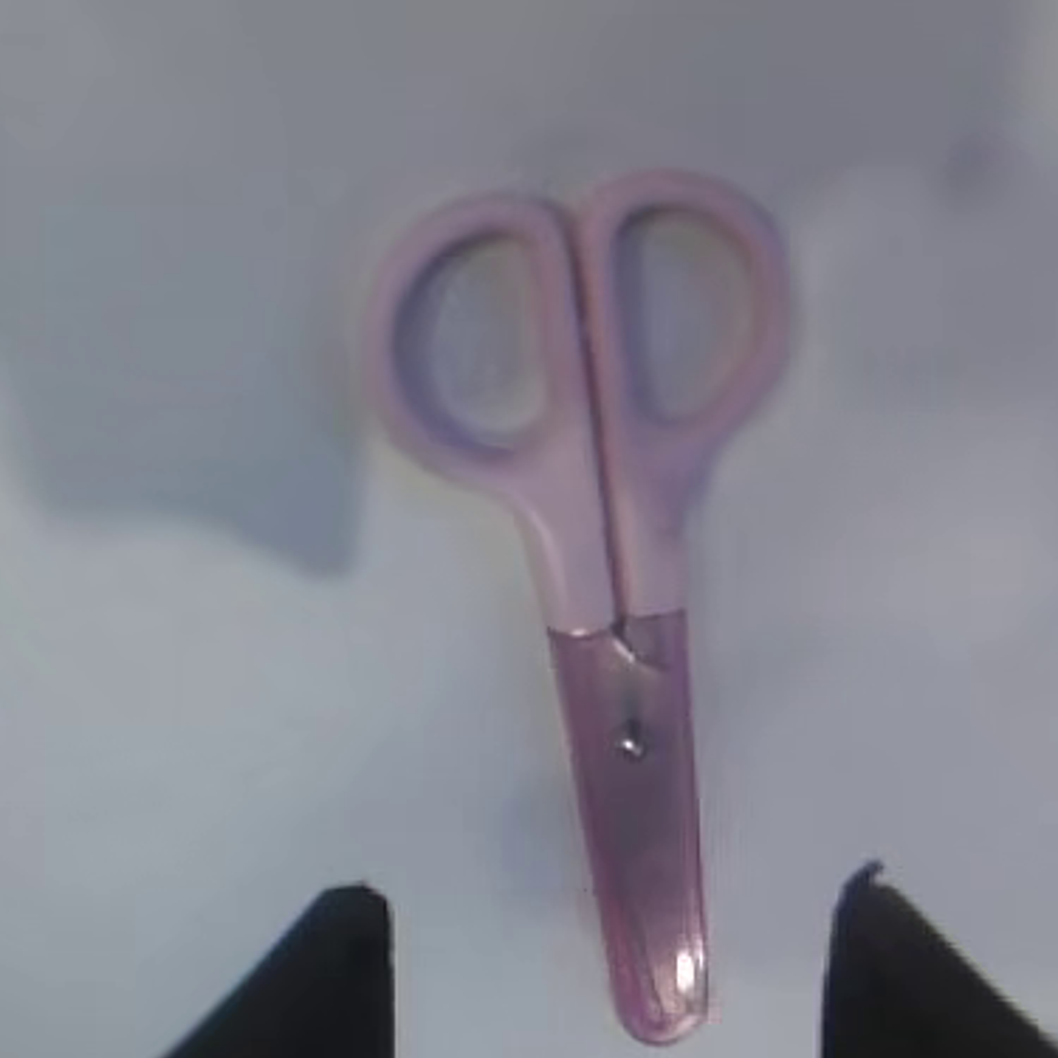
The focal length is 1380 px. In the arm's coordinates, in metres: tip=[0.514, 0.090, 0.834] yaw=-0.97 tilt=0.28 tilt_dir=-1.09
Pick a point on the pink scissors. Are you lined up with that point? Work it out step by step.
Pink scissors: at (602, 551)
Going straight down, the gripper lands at: (467, 661)
Offset right in the image ~ 0.018 m
Offset up in the image ~ 0.014 m
Image right, in the arm's axes = (cos(yaw), sin(yaw)) = (cos(-0.97), sin(-0.97)) = (0.565, -0.825)
Image up, in the arm's axes = (-sin(yaw), cos(yaw)) = (0.825, 0.565)
Move = offset right * image right + offset up * image up = 0.018 * (0.565, -0.825) + 0.014 * (0.825, 0.565) = (0.022, -0.007) m
Target = tip + move = (0.514, 0.090) + (0.022, -0.007) = (0.536, 0.083) m
Distance to move = sqrt(0.022**2 + (-0.007)**2) = 0.023 m
Lined up (within 0.02 m)? 0.023 >= 0.02, so no
